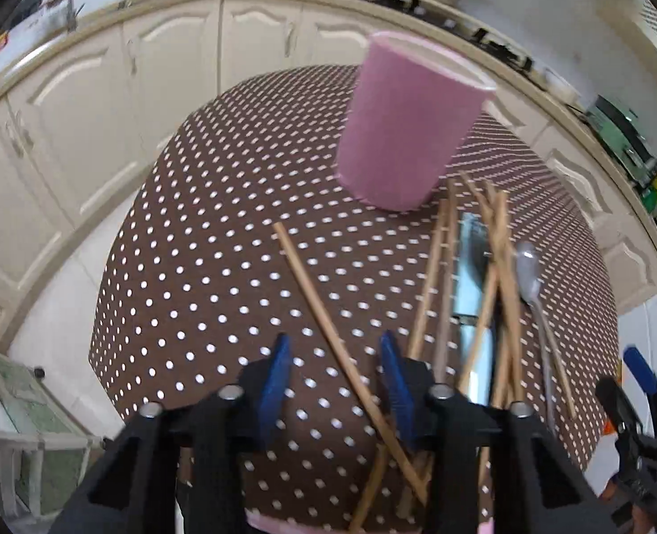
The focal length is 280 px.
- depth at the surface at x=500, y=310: 14.8cm.
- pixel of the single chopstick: x=318, y=302
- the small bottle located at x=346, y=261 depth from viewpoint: No small bottle visible.
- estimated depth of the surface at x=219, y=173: 16.7cm.
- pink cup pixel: x=407, y=128
